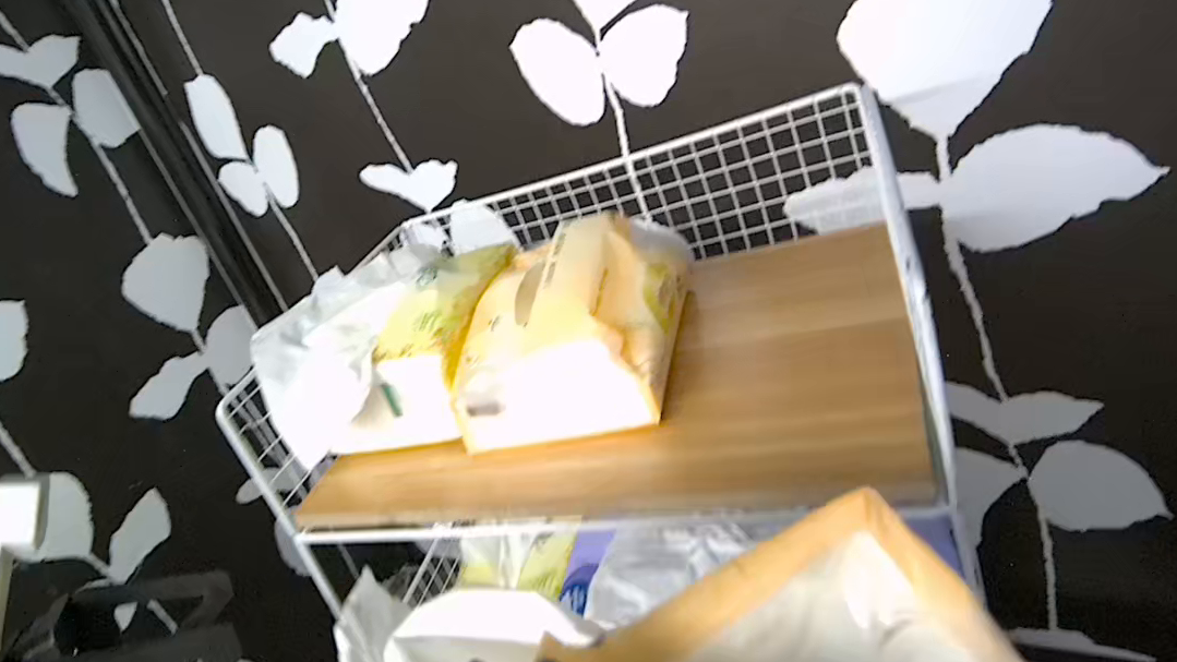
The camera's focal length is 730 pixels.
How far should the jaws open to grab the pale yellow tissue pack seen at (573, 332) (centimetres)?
9

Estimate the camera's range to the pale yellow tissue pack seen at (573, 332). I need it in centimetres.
31

